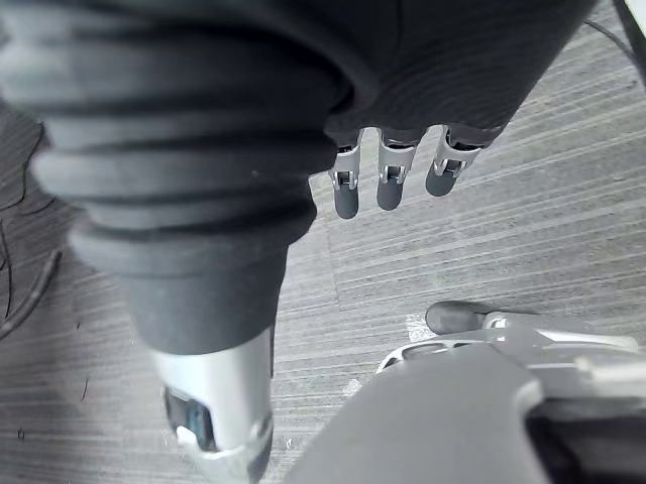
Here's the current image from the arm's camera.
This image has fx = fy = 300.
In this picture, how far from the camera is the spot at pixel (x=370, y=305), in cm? 64.8 centimeters
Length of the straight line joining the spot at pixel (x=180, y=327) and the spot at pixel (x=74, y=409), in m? 1.292 meters
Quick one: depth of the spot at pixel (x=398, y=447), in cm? 6.5 centimeters
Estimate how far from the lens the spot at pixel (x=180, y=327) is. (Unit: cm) 6.0 centimeters
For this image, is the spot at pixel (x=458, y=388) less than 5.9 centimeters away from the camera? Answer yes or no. no
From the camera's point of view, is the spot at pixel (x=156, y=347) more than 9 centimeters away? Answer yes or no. no
